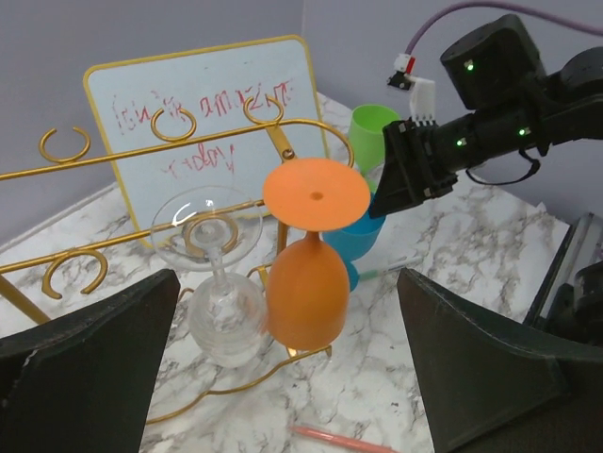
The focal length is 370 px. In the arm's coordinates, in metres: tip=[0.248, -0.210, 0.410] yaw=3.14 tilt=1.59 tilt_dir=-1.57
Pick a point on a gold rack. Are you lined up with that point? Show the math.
Gold rack: pixel (273, 126)
Spot straight below the gripper: below the image
Error right in the image ≈ -0.015 m
Error up in the image ≈ 0.184 m
Image right, in the arm's axes = (cos(yaw), sin(yaw)) = (cos(3.14), sin(3.14)) = (-1.000, 0.002)
Image up, in the arm's axes = (-sin(yaw), cos(yaw)) = (-0.002, -1.000)
Move = error right · image right + error up · image up = -0.015 · (-1.000, 0.002) + 0.184 · (-0.002, -1.000) = (0.015, -0.184) m
New position = tip + move = (0.248, -0.210) + (0.015, -0.184) = (0.263, -0.394) m
Length of the move = √(0.015² + (-0.184)²) = 0.185 m
Lined up (within 0.02 m)? 0.185 ≥ 0.02, so no
